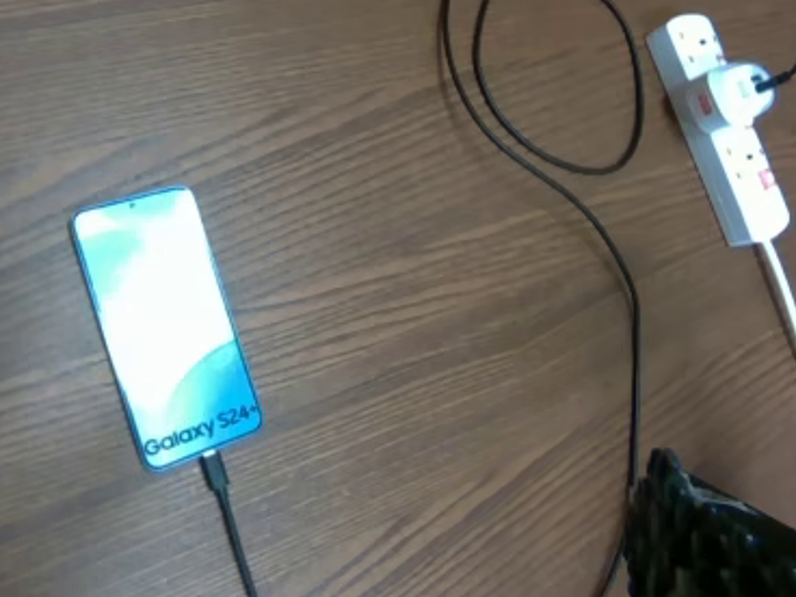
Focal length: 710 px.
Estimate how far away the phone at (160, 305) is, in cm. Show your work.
Real size: about 15.5 cm
Edges: (127, 198), (205, 448)
Apparent size = sqrt((205 - 127)^2 + (448 - 198)^2) = 262 px
Depth = focal length * real size / apparent size = 710 * 15.5 / 262 = 42.0 cm
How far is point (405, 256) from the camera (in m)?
0.495
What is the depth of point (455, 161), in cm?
52.4
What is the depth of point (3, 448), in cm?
38.2
